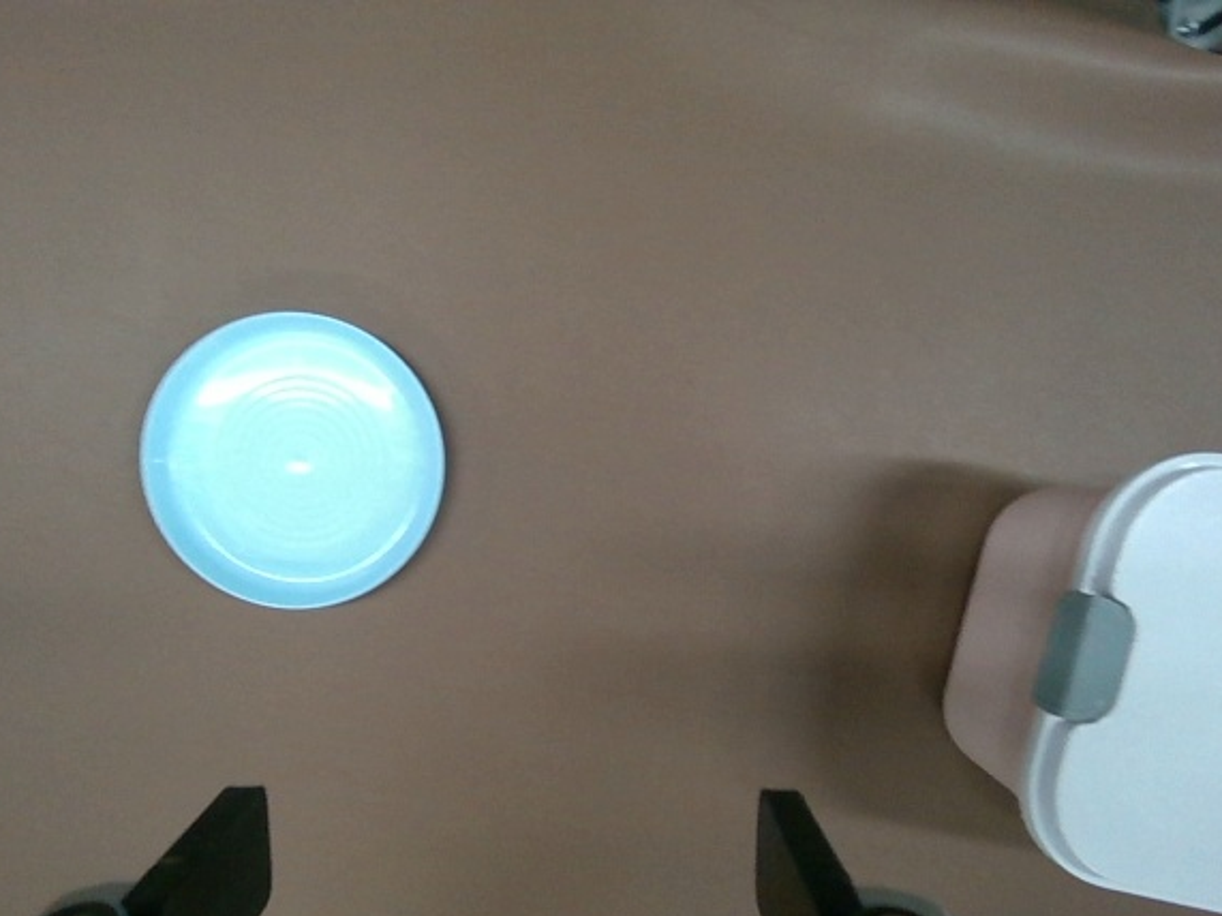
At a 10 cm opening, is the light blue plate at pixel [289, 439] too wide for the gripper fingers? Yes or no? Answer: yes
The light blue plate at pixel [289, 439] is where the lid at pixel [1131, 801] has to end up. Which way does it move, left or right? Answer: left
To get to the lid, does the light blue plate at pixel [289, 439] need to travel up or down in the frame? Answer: down
